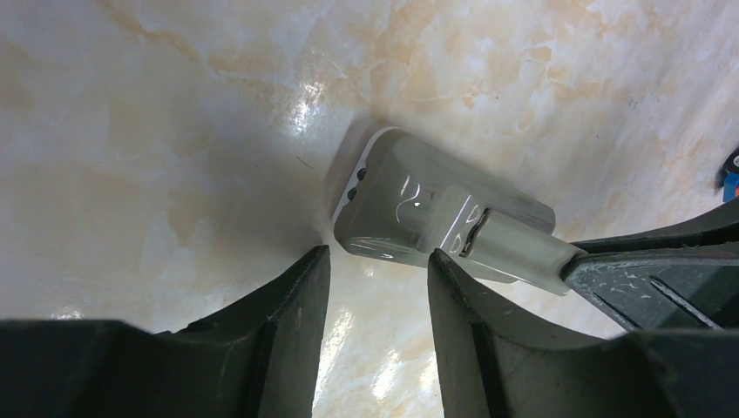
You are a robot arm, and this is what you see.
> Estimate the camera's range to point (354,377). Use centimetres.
20.1 cm.
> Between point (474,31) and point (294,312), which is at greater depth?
Point (474,31).
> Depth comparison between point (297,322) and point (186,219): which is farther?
Point (186,219).
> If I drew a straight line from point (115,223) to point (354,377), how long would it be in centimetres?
14.2 cm.
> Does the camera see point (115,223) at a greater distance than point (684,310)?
No.
